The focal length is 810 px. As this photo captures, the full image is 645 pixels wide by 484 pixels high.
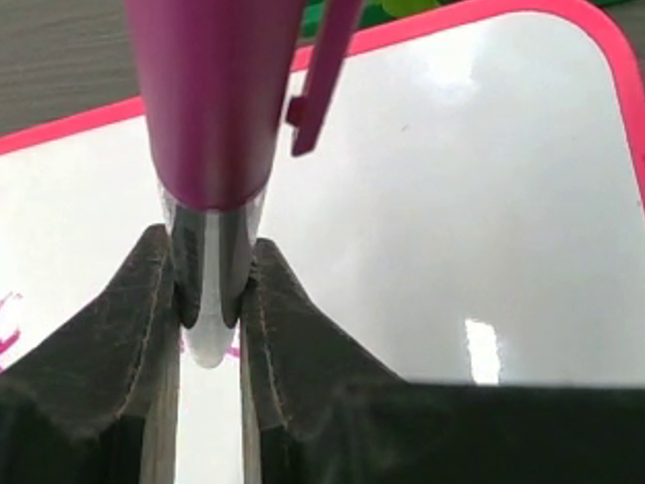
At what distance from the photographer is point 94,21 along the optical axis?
0.58 metres

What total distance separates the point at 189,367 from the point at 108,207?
2.12 inches

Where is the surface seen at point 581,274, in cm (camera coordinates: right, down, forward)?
(6.0, 0.7, 19.9)

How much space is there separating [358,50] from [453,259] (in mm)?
58

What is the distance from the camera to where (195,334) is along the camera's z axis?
0.426 feet

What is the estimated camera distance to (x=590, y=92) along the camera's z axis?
0.623 feet

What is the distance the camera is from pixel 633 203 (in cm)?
19.2

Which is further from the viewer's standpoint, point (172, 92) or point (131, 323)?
point (131, 323)

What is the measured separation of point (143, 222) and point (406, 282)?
81 mm

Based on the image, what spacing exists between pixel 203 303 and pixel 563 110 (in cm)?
11.4

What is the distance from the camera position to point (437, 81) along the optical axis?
7.90 inches

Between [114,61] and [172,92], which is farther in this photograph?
[114,61]

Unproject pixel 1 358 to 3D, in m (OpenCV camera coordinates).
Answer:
(-0.110, 0.040, 0.270)

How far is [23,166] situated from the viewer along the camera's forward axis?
0.25 metres

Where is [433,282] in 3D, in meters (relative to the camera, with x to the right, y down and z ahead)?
(0.027, 0.010, 0.213)

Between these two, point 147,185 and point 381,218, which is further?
point 147,185

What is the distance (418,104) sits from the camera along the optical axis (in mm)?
204

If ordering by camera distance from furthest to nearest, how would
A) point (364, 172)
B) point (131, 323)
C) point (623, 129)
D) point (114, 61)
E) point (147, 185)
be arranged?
1. point (114, 61)
2. point (147, 185)
3. point (364, 172)
4. point (623, 129)
5. point (131, 323)

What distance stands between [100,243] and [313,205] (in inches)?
2.85

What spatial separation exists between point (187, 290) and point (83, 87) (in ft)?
1.55

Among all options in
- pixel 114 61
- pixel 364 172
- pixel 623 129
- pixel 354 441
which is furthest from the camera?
pixel 114 61

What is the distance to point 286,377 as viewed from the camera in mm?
83

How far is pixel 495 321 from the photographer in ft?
0.69
